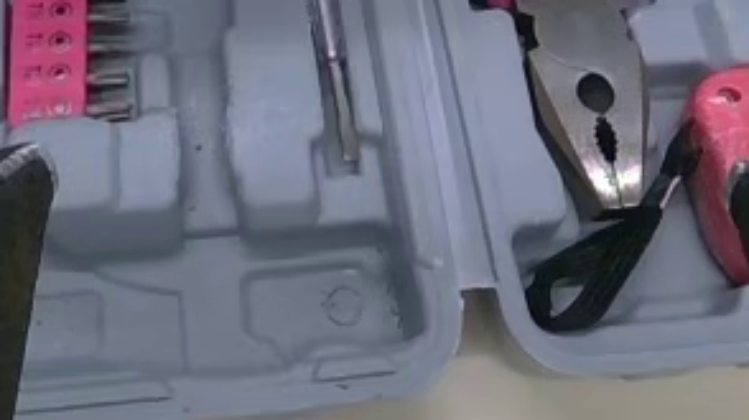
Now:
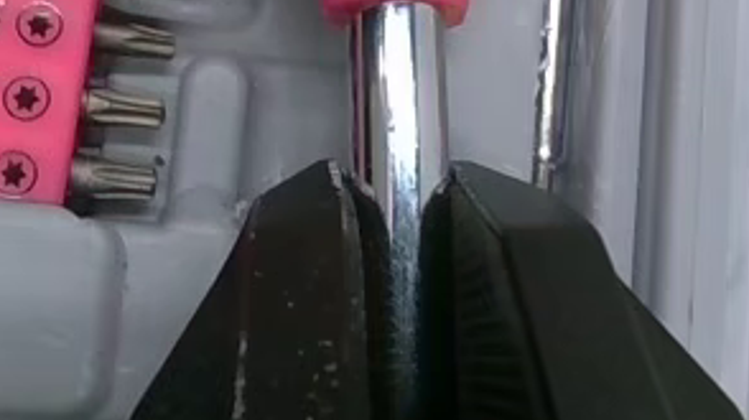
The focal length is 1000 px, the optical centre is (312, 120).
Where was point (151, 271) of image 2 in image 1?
[133, 139]
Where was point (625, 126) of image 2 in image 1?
[360, 38]
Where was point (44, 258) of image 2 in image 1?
[79, 139]
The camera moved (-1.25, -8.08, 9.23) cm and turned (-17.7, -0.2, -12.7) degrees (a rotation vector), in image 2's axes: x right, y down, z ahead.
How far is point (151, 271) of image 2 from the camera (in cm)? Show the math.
In image 1: (133, 139)
Lens distortion: small
Without the rotation = (133, 139) rotated by (17.7, 0.2, 12.7) degrees = (164, -218)
Shift in y = -218 - 271 = -489 px
Pixels from centre = -218 - 120 = -338 px
Depth = (focal length × move down - pixels from centre × move ahead) / shift = (1000 × (-8.08) - (-338) × 9.23) / (-489) = (-8080 - (-3119.74)) / (-489) = -4960.26 / (-489) = 10.1 cm
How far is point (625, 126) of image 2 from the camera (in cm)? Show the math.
In image 1: (360, 38)
Lens distortion: small
Without the rotation = (360, 38) rotated by (17.7, 0.2, 12.7) degrees = (421, -275)
Shift in y = -275 - 126 = -401 px
Pixels from centre = -275 - 120 = -395 px
Depth = (focal length × move down - pixels from centre × move ahead) / shift = (1000 × (-8.08) - (-395) × 9.23) / (-401) = (-8080 - (-3645.85)) / (-401) = -4434.15 / (-401) = 11.1 cm
